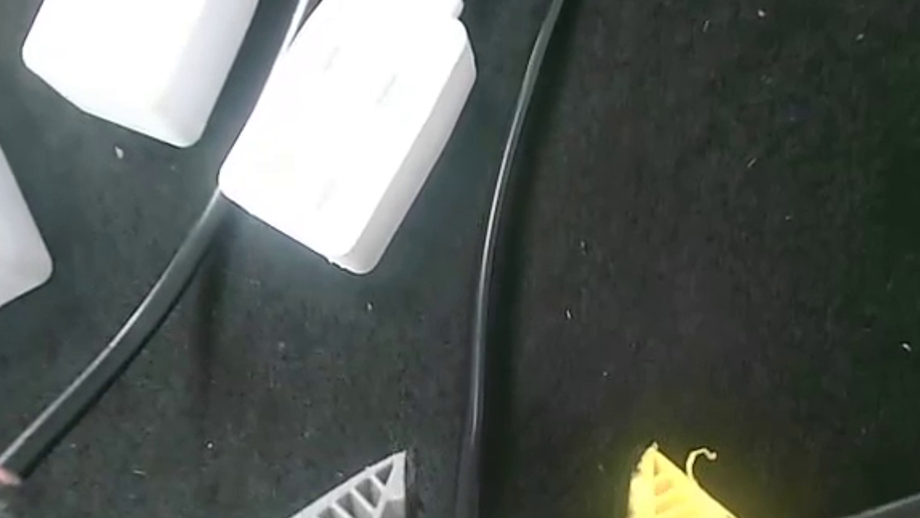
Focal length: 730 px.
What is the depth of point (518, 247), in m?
0.149
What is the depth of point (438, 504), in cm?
14.5
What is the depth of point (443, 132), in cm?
13.9
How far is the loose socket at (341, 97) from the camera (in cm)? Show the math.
Real span ~ 3.3 cm
Opposite edges: (278, 61), (440, 155)
Span in pixels = sqrt((440 - 278)**2 + (155 - 61)**2) = 187 px
Depth = focal length * real span / span in pixels = 730 * 3.3 / 187 = 12.9 cm
